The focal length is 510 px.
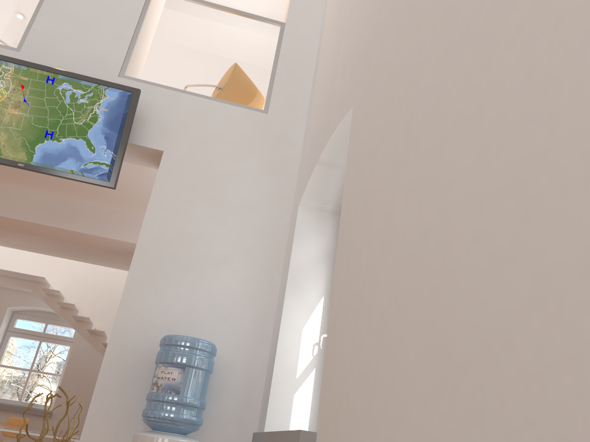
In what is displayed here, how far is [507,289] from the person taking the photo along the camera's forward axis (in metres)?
0.97

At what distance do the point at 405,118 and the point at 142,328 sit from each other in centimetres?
258

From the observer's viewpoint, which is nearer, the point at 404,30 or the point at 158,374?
the point at 404,30

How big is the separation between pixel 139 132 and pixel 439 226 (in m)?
3.38

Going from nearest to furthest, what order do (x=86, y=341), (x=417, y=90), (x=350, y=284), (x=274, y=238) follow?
(x=417, y=90) < (x=350, y=284) < (x=274, y=238) < (x=86, y=341)

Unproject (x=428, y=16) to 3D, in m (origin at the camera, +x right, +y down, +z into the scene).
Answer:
(0.47, -0.72, 1.79)

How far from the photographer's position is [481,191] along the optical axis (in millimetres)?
1145

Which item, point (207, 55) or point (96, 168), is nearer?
point (96, 168)

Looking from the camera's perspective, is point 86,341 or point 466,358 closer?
point 466,358

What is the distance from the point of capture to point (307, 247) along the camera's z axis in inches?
149

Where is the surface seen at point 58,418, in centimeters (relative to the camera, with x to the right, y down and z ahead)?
(-410, 343, 886)

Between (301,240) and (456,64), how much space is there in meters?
2.45

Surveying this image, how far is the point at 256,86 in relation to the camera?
463 cm

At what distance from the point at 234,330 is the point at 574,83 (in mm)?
3156

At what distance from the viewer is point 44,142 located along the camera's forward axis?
3.84 metres

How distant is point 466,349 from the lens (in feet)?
3.48

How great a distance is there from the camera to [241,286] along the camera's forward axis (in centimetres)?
387

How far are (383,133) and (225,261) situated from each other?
7.17 feet

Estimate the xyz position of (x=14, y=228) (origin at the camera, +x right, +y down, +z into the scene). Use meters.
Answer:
(-3.52, 0.09, 6.42)

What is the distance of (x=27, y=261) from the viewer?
9740mm

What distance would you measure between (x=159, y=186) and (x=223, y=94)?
1072 millimetres

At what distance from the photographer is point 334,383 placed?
1946mm

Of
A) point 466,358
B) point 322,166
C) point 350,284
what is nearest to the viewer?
point 466,358
